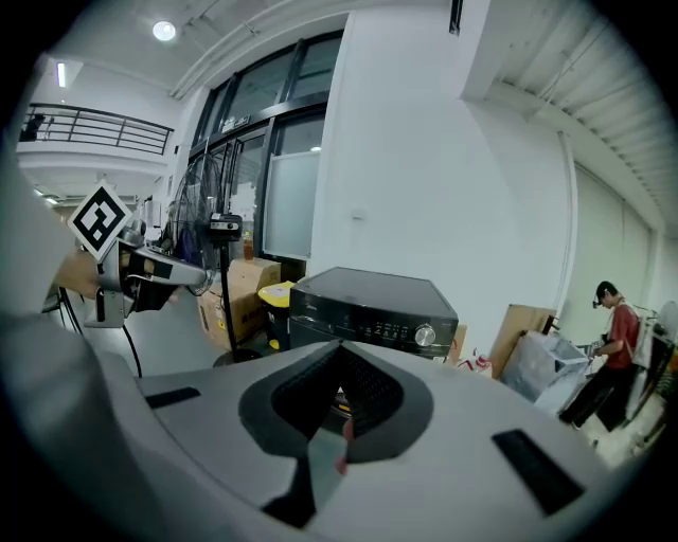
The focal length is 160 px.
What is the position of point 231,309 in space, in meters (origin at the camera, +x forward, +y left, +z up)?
(1.105, 0.904, -0.360)

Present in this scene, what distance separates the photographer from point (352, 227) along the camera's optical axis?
4.018ft

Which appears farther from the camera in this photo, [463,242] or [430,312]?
[463,242]

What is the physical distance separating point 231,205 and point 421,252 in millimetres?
2595

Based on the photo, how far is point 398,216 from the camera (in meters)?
1.102

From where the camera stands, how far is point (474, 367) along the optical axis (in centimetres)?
74.7

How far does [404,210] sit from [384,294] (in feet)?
2.497

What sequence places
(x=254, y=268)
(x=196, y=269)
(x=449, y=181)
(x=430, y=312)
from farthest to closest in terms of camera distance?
(x=254, y=268), (x=449, y=181), (x=430, y=312), (x=196, y=269)

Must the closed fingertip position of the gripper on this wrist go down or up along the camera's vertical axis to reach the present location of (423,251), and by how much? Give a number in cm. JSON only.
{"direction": "up", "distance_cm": 15.0}

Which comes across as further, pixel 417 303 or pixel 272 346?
pixel 272 346

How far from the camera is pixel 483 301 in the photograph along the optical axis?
977 millimetres

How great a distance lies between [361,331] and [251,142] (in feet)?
9.229

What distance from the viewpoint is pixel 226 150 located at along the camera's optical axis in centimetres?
191.9

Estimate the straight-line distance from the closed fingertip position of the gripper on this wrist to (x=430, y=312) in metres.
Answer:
0.455

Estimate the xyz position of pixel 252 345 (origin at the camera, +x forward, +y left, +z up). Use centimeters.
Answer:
(128.4, 85.5, -75.7)

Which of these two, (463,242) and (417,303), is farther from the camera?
(463,242)

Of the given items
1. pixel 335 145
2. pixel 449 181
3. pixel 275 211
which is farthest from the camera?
pixel 275 211

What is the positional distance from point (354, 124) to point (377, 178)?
0.551m

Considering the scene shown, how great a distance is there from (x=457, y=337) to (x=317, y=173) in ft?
6.672

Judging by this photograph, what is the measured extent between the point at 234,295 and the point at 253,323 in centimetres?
34.5

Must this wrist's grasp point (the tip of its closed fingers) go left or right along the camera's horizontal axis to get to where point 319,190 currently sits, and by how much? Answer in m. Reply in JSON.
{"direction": "left", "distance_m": 0.198}

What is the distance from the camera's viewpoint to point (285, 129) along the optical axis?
1685 millimetres

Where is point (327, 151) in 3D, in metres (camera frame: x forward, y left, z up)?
(1.179, 0.137, 0.952)

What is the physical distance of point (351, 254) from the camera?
1.256 m

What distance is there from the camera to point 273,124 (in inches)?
63.32

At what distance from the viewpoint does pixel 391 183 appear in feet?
3.549

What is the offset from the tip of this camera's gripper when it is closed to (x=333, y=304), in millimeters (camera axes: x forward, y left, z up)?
(414, 29, -78)
